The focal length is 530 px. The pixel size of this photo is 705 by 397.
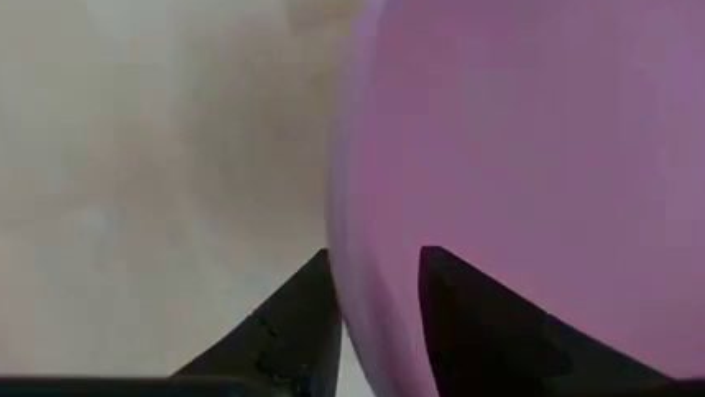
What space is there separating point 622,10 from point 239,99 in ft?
0.33

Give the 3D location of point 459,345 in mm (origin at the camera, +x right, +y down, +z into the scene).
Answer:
(16, 22, 83)

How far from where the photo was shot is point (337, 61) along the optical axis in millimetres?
137

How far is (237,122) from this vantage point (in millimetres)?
137

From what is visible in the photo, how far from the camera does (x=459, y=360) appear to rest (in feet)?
0.27

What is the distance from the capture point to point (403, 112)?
0.11 m

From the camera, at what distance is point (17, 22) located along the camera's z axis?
12.2cm

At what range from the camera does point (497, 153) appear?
0.13 meters

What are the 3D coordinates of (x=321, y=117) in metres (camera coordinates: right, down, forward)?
(-0.009, -0.022, 0.140)

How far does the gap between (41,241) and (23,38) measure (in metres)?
0.05

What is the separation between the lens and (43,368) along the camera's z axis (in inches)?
5.64

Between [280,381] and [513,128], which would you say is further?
[513,128]

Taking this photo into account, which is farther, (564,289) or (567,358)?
(564,289)

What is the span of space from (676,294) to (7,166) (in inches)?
7.13

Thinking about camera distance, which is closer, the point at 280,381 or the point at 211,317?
the point at 280,381

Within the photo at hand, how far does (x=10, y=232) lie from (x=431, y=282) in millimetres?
110

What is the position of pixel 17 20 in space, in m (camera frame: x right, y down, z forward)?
(-0.082, -0.043, 0.122)

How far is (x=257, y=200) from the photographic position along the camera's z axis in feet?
0.47

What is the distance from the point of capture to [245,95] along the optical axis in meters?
0.14

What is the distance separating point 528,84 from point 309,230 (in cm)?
6.9
